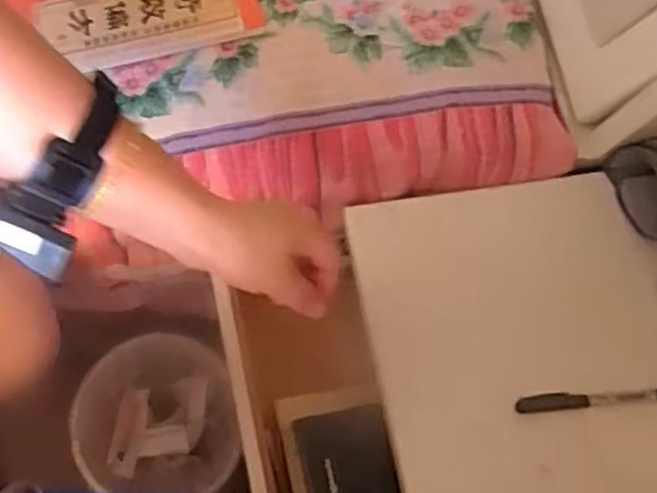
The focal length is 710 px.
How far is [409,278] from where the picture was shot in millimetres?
674

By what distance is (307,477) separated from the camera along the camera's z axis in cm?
64.8

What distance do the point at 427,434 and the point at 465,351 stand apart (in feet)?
0.27

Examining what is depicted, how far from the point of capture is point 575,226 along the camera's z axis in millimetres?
659

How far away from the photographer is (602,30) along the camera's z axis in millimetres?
626

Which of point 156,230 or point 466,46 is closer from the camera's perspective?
point 156,230

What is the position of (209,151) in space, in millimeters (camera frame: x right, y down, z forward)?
(-105, -83, 604)

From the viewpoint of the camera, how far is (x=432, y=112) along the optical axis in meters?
0.62

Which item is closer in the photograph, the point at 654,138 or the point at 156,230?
the point at 156,230

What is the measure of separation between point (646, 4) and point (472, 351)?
316mm

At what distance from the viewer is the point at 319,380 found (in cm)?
67.6

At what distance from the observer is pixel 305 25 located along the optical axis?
0.64 metres

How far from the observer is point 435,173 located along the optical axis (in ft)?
2.09

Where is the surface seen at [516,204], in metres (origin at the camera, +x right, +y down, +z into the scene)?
(0.161, -0.038, 0.662)

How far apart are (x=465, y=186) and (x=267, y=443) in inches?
11.49

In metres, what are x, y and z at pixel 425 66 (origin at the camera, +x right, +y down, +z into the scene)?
(0.081, -0.158, 0.634)

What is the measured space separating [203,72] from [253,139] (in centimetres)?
7.8

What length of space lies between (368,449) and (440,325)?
0.13 m

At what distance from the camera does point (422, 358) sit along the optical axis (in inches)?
26.44

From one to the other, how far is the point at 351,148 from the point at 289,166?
55mm
